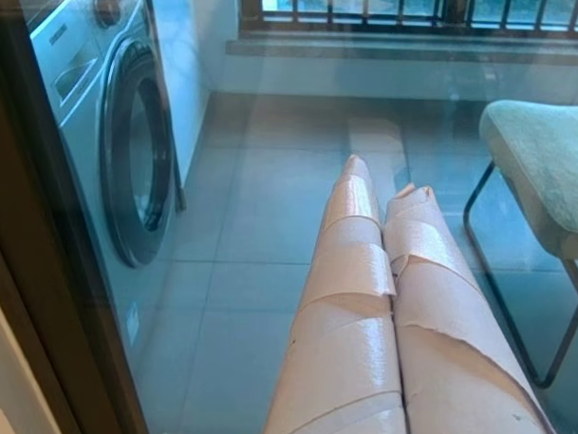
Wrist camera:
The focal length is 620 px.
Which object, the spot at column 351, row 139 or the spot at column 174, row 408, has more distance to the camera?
the spot at column 174, row 408

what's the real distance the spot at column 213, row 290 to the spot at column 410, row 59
41.0 cm

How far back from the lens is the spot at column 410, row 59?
61.7 cm

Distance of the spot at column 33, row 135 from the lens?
65.7 cm

